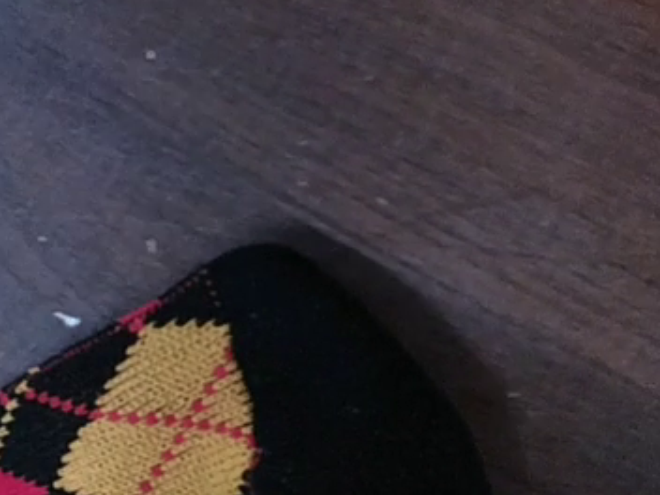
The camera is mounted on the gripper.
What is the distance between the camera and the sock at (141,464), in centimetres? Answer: The depth is 10.8 centimetres.
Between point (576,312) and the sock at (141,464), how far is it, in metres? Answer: Estimated: 0.080 metres.
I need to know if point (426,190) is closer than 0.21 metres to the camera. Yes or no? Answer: yes
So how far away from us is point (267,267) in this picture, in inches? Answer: Somewhere near 4.3 inches.
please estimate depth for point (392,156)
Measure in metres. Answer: It's roughly 0.110 metres from the lens.
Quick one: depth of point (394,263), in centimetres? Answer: 10.7 centimetres from the camera.
